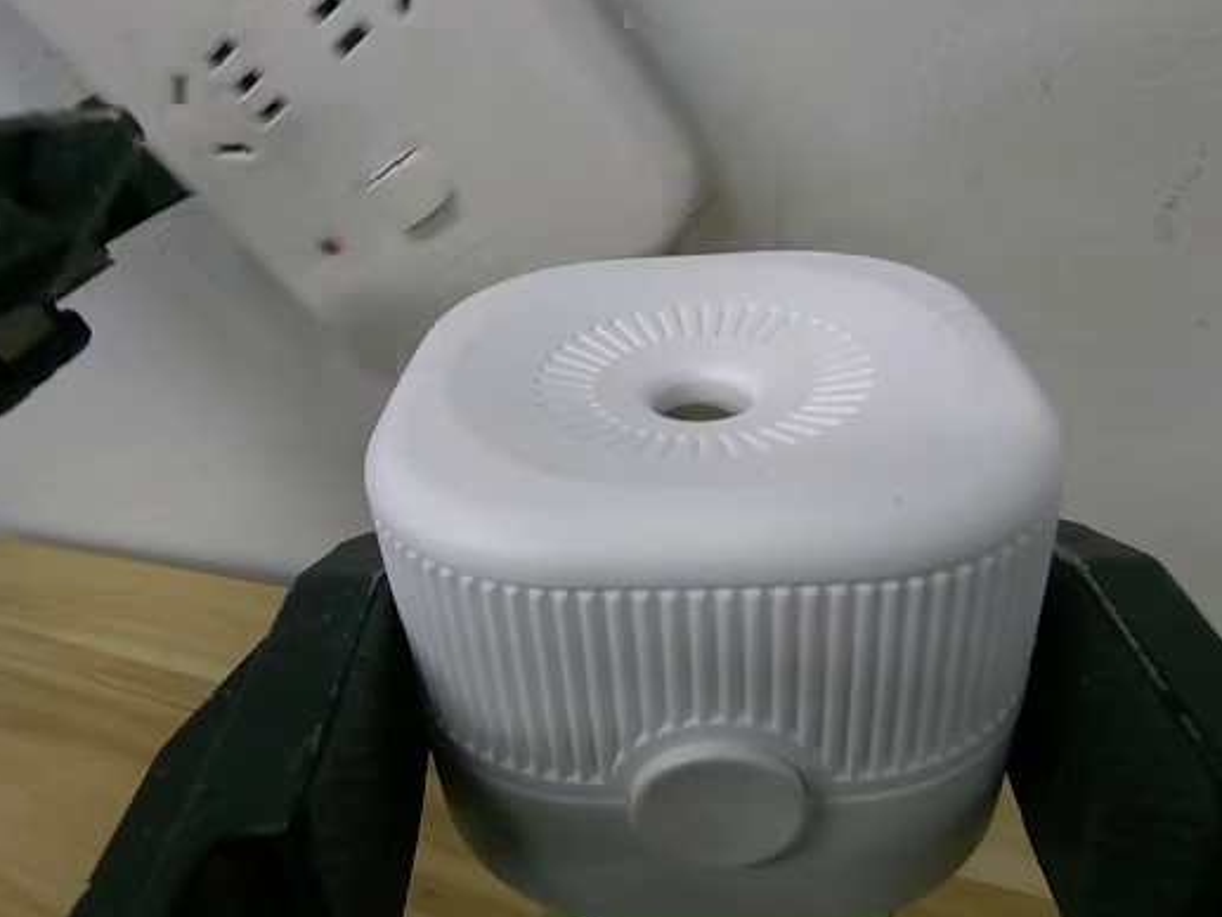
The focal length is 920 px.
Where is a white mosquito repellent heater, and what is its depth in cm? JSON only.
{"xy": [715, 509], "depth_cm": 6.2}
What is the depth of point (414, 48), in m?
0.159
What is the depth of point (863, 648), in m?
0.062
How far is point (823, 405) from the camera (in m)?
0.075
